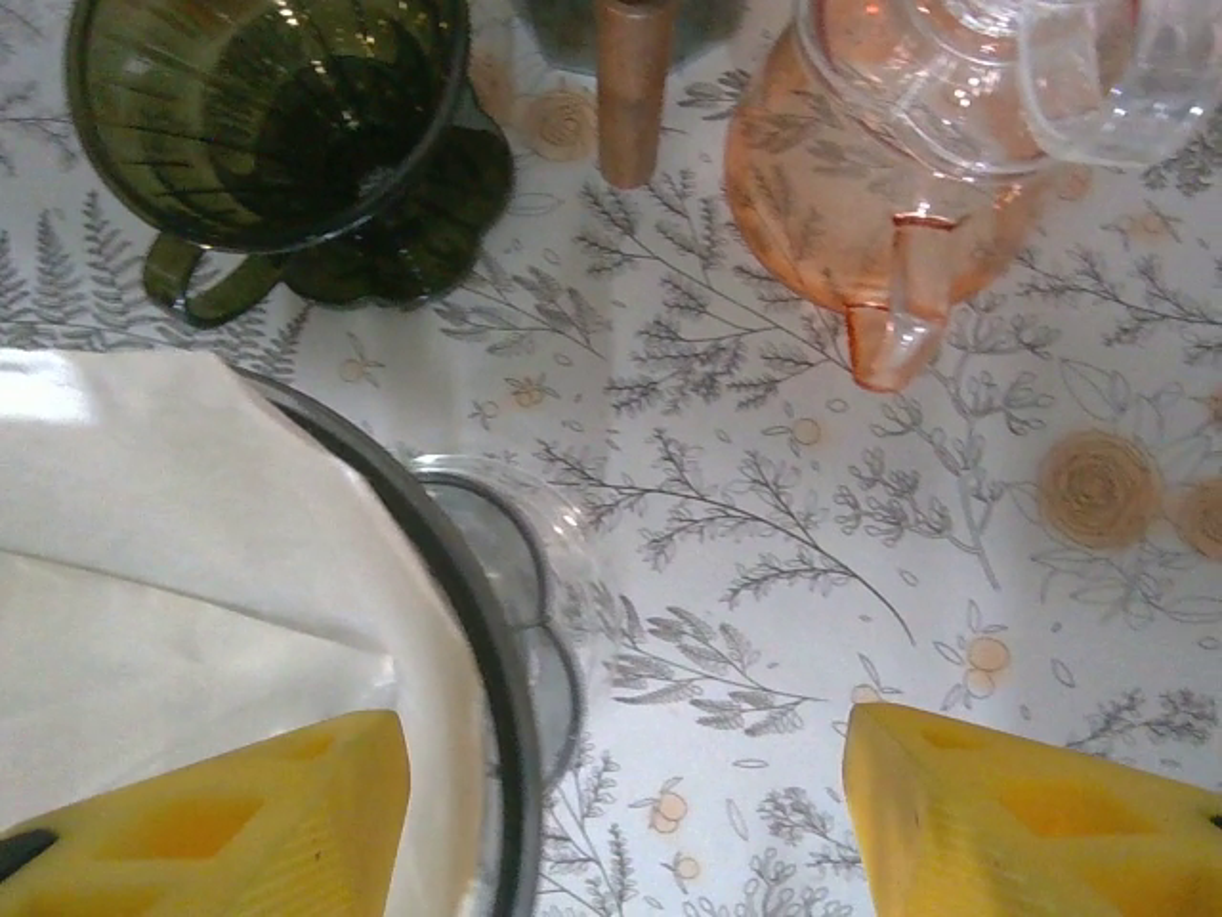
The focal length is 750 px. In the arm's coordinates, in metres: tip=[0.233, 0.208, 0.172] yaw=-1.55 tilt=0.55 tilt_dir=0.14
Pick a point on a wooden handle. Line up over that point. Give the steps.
Wooden handle: at (634, 27)
Where the gripper would land: (657, 616)
Offset right in the picture ≈ 0.001 m
Offset up in the picture ≈ 0.145 m
Picture right, in the arm's axes = (cos(yaw), sin(yaw)) = (cos(-1.55), sin(-1.55)) = (0.021, -1.000)
Picture up, in the arm's axes = (-sin(yaw), cos(yaw)) = (1.000, 0.021)
Move = offset right · picture right + offset up · picture up = 0.001 · (0.021, -1.000) + 0.145 · (1.000, 0.021) = (0.145, 0.002) m
Goal = tip + move = (0.233, 0.208) + (0.145, 0.002) = (0.378, 0.210) m
Distance to move = √(0.145² + 0.002²) = 0.145 m
Lined up already (within 0.02 m)? 0.145 ≥ 0.02, so no
